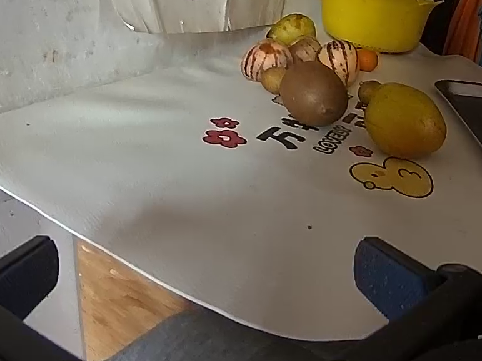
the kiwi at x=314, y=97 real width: 5.1 centimeters.
